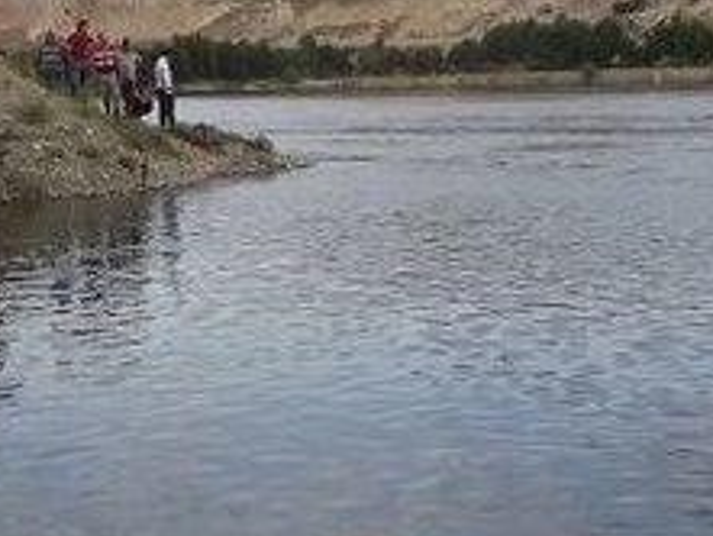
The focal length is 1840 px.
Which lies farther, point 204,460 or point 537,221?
point 537,221

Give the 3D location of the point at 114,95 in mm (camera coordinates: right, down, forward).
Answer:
(-6842, -4945, 53632)

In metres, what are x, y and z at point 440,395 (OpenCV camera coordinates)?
(0.85, 1.28, 18.64)

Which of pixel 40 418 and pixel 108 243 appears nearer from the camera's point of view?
pixel 40 418

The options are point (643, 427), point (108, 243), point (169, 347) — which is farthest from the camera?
point (108, 243)

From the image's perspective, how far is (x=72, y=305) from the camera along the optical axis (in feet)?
85.0

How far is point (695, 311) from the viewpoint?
2338 cm

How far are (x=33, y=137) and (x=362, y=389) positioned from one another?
26.3m

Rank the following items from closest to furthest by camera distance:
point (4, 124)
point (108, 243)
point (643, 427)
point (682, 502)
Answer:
point (682, 502)
point (643, 427)
point (108, 243)
point (4, 124)

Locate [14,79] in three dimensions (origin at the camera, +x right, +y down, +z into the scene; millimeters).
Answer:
(-8540, -4780, 47642)

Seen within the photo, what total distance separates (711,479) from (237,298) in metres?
12.3

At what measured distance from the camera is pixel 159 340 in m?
22.7

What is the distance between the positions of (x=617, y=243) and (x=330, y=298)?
731 cm

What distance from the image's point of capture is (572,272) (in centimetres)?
2770

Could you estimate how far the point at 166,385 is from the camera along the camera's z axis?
775 inches

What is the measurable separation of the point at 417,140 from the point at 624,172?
21.4 metres

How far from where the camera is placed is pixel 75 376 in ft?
67.1

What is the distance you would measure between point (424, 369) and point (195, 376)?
244 centimetres

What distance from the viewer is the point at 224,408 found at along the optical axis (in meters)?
18.4

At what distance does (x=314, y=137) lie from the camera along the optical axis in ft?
242

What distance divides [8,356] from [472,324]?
18.2 feet

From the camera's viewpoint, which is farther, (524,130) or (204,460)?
(524,130)

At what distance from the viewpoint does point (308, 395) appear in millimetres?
18889
